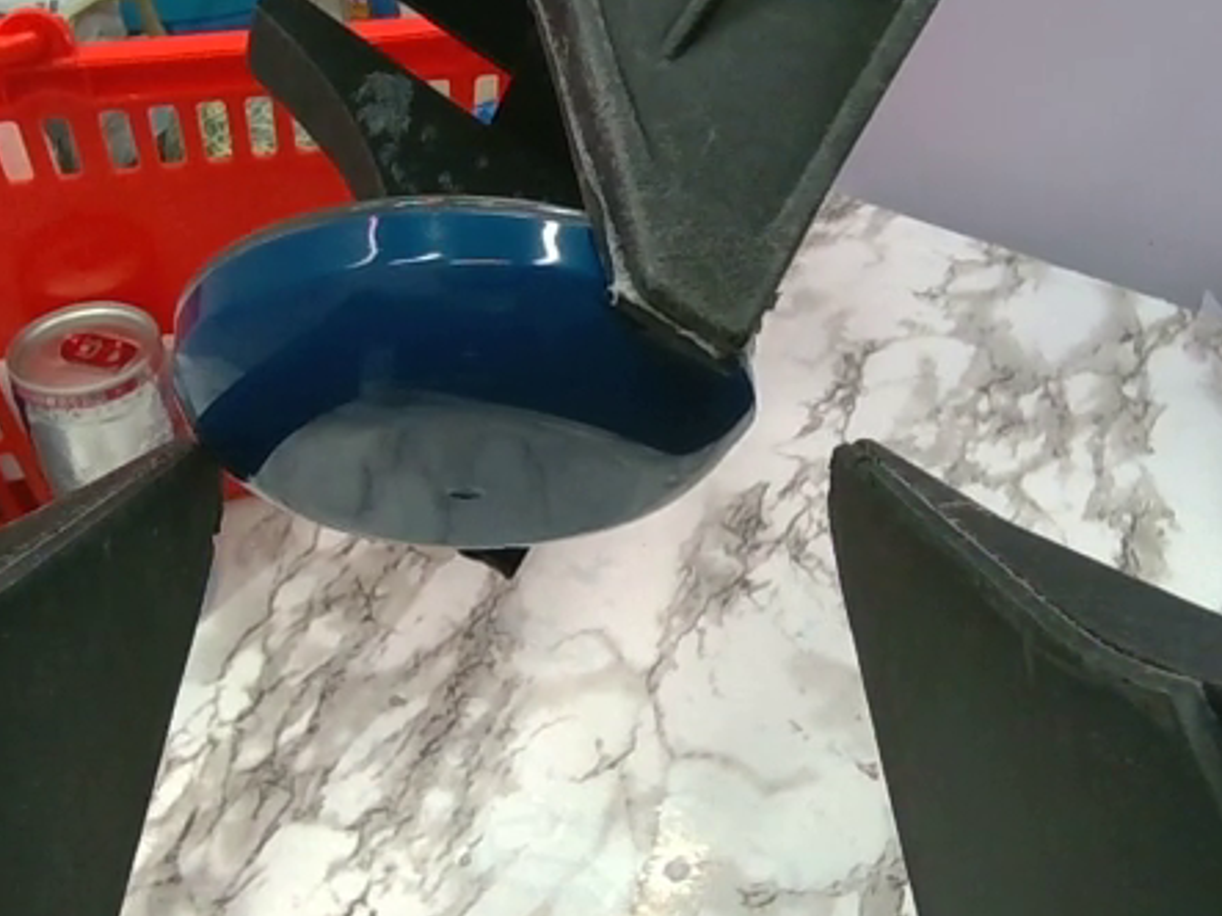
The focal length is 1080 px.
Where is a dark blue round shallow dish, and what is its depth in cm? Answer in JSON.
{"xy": [415, 371], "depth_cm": 11.3}
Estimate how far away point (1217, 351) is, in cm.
63.5
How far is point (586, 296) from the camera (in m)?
0.111
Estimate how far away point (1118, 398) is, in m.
0.594
